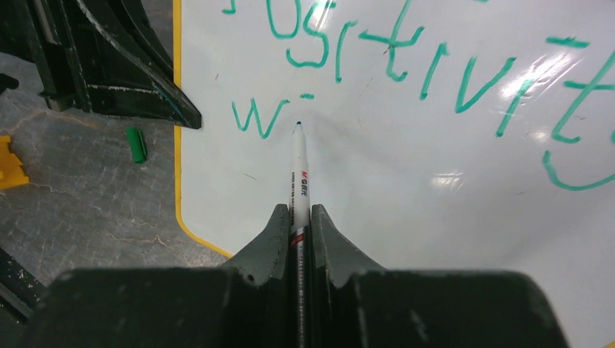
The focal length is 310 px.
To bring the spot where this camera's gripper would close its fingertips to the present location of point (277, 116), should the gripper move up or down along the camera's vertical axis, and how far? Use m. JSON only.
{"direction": "up", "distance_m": 0.057}

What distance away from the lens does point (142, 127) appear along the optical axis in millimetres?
363

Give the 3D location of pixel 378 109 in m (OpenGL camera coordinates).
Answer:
(0.043, 0.039, -0.185)

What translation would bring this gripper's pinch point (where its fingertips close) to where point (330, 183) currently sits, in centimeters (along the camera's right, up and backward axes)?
(1.8, 1.2, -7.2)

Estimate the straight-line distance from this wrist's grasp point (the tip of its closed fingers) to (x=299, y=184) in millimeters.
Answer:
13

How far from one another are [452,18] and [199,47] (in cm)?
15.1

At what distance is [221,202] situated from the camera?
272 millimetres

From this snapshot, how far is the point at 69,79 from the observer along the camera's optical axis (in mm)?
223

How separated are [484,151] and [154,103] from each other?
0.736ft

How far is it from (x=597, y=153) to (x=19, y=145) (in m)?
0.529

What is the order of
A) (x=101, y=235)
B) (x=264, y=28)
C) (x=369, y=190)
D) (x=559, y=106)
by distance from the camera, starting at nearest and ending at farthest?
(x=559, y=106), (x=264, y=28), (x=369, y=190), (x=101, y=235)

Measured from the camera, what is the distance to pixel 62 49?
0.694ft

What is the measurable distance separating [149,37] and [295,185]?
16.9 cm

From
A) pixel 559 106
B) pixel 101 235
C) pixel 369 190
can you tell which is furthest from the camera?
pixel 101 235

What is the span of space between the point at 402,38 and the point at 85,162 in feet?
1.203

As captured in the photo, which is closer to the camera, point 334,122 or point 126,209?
point 334,122

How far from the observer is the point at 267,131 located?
8.64 inches

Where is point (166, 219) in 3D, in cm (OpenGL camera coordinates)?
(-15.2, -4.8, -34.1)

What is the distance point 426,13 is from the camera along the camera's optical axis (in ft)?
0.504

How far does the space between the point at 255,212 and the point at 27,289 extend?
289mm

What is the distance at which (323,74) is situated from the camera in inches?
7.32

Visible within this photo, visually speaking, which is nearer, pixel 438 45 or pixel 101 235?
pixel 438 45

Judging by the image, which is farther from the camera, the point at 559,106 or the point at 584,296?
the point at 584,296

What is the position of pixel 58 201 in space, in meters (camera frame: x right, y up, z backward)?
(-0.280, -0.029, -0.351)

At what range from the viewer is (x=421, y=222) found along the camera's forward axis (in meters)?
0.210

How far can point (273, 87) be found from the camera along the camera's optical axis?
0.201m

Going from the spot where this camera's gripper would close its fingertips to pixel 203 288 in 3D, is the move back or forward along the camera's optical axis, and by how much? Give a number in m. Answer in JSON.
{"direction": "back", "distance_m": 0.116}
